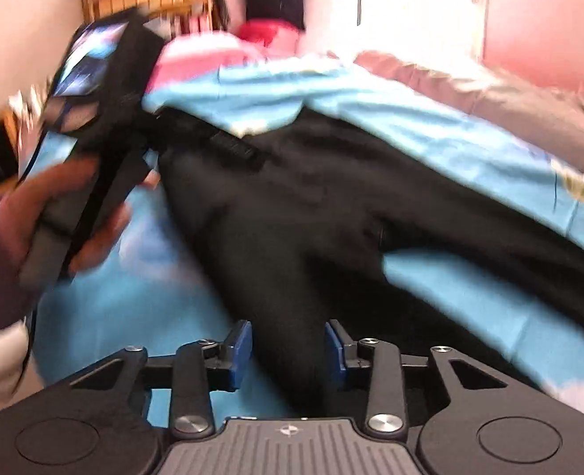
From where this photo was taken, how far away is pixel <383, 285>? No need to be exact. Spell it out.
twenty centimetres
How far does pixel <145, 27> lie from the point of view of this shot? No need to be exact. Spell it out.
fifteen centimetres
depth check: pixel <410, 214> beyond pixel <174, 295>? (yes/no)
yes
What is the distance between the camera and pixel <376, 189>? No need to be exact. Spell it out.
thirty-three centimetres
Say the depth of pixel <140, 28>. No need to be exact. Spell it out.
fifteen centimetres
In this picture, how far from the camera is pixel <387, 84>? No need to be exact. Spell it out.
fifty-nine centimetres
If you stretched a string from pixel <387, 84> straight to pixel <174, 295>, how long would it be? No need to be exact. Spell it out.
fifty-seven centimetres
